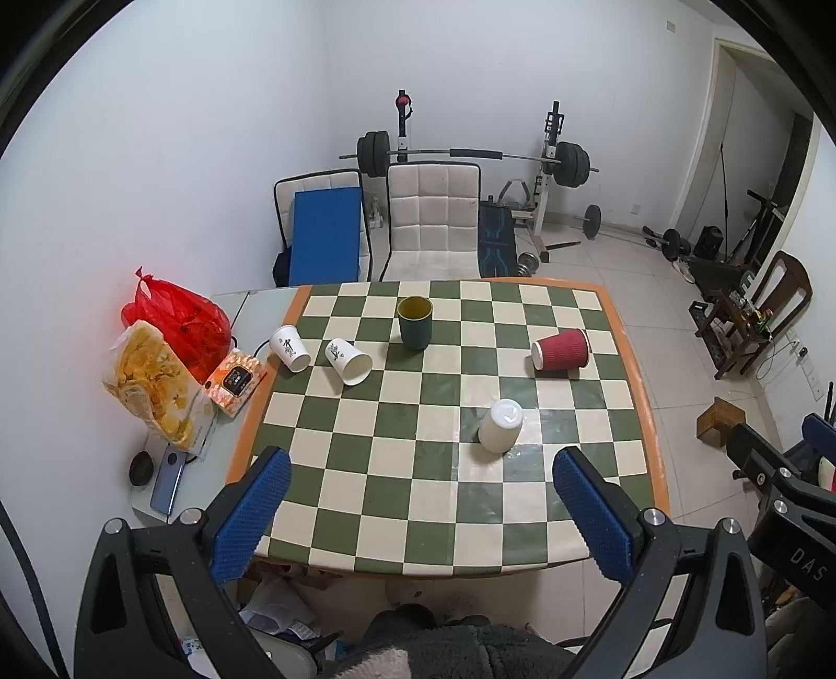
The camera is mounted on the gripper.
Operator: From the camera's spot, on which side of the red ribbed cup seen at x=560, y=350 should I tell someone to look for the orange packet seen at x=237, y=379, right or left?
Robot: left
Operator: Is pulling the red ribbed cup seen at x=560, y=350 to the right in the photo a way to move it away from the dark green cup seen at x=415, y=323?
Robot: yes
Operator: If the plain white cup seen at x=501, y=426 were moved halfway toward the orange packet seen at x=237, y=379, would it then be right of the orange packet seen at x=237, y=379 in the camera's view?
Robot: yes
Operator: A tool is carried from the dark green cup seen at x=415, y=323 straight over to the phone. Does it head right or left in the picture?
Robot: left
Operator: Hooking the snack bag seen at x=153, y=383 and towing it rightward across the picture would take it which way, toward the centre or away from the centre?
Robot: toward the centre
